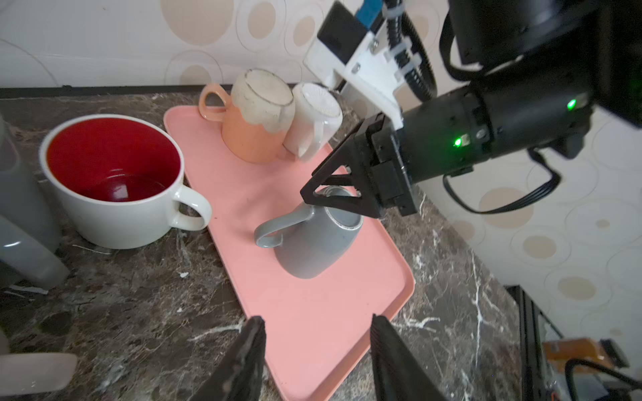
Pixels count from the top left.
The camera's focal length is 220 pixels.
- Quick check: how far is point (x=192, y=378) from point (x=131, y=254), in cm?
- roughly 12.0 centimetres
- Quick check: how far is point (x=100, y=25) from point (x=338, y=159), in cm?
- roughly 33.4 centimetres
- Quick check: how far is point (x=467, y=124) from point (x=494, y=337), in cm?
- roughly 46.5 centimetres
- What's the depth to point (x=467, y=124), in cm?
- The depth is 15.3 centimetres.
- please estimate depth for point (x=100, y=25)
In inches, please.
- It's roughly 10.6 inches from the lens.
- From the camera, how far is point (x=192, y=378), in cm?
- Depth: 19.1 centimetres.
